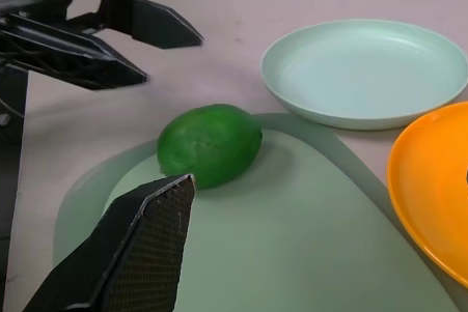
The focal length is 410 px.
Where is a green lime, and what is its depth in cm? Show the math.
Position in the image: (211, 142)
Endpoints: (158, 163), (261, 129)
Size in pixels = √((261 − 158)² + (163 − 129)²) = 108 px
Actual size ≈ 7.1 cm
Distance = focal length × actual size ÷ size in pixels = 410 × 7.1 ÷ 108 = 27.0 cm
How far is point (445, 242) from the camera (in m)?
0.234
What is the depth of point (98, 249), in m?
0.064
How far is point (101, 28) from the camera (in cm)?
30.6
